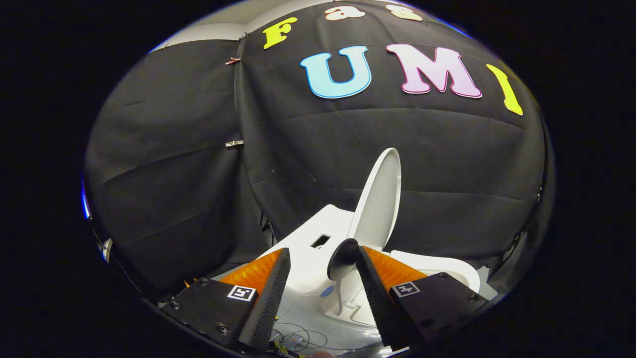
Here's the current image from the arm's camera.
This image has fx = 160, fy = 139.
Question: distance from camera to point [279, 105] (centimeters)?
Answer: Depth: 70.6 centimeters.

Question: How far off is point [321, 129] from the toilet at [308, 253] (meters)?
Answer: Close to 0.556 meters.

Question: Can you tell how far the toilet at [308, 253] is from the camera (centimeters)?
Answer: Estimated at 34.4 centimeters.

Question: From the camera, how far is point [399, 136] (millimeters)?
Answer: It's 513 millimeters away.

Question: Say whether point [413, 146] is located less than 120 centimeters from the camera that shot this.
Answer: Yes

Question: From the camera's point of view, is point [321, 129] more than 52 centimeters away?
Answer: Yes

